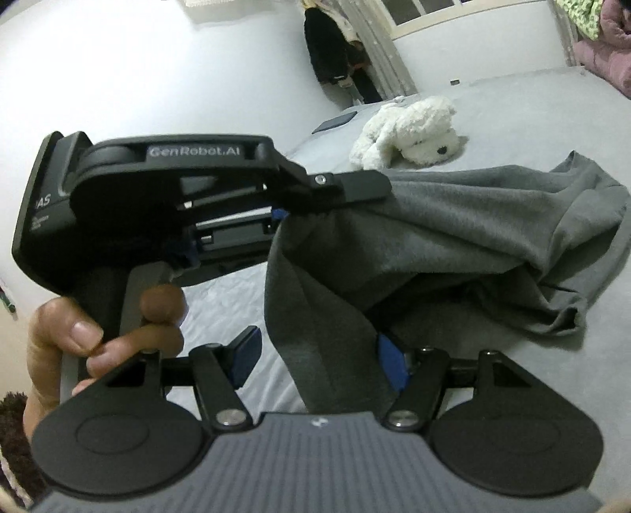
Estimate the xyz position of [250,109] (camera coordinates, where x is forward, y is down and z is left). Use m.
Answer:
(1.785, -1.034, 0.471)

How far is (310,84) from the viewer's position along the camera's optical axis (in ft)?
6.918

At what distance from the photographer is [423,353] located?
8.9 centimetres

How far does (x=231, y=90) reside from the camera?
5.469 ft

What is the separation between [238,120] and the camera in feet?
5.686

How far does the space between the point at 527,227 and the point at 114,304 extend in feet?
0.797

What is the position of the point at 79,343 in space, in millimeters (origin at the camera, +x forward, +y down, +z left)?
(88, 35, 100)

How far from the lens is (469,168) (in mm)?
413

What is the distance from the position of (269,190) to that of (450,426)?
4.19 inches

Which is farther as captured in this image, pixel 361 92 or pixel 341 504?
pixel 361 92

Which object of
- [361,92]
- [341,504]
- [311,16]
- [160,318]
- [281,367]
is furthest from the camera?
[361,92]

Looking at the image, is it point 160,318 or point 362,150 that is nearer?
point 160,318

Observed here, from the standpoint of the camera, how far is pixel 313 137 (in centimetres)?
144.5

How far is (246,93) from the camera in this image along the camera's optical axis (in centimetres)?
174.2

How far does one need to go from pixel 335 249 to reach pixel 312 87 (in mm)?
2440

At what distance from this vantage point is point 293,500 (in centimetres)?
3.4

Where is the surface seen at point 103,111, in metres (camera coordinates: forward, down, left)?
(1.154, -0.845, 1.222)

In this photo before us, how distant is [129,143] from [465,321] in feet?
0.785

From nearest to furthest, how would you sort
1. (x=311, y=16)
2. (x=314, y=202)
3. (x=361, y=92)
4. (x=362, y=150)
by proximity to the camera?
1. (x=314, y=202)
2. (x=362, y=150)
3. (x=311, y=16)
4. (x=361, y=92)

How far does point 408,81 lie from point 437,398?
2623 millimetres

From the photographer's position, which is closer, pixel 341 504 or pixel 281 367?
pixel 341 504

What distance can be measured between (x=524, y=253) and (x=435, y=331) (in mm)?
95

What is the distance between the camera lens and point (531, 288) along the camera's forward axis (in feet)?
0.538
